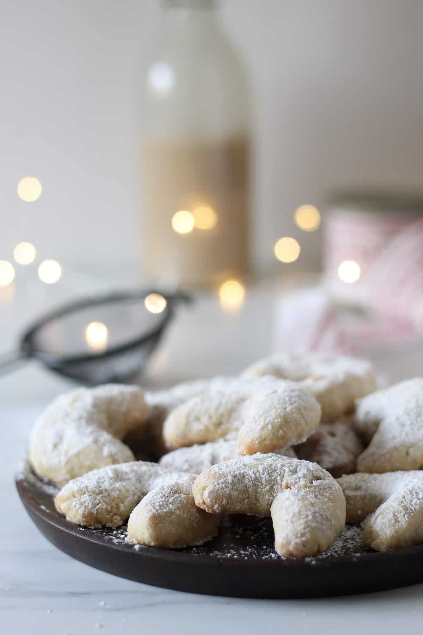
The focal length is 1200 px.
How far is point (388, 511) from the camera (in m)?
0.423
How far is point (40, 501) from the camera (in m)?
0.465
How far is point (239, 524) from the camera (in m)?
0.447
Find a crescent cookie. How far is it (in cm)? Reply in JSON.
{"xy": [141, 501], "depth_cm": 43.3}
